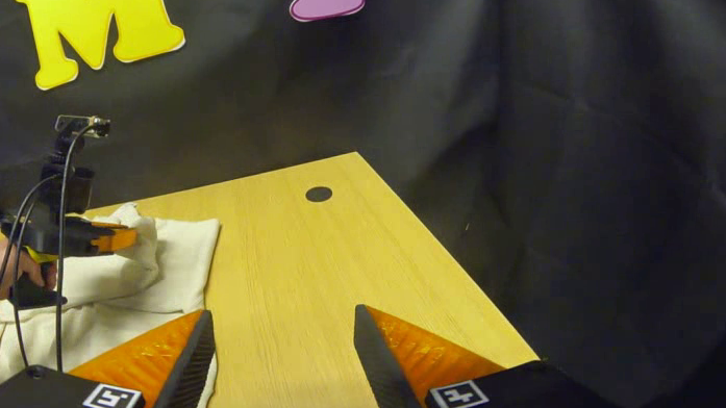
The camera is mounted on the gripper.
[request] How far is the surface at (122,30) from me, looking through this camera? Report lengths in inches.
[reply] approximately 17.0 in
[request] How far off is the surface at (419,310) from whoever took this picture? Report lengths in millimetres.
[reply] approximately 430 mm
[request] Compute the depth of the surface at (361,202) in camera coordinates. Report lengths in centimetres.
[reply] approximately 65.8 cm
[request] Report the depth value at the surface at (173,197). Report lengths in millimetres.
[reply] approximately 692 mm
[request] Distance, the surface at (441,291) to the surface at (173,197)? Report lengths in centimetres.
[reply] approximately 62.1 cm
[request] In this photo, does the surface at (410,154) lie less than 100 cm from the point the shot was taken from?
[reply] yes
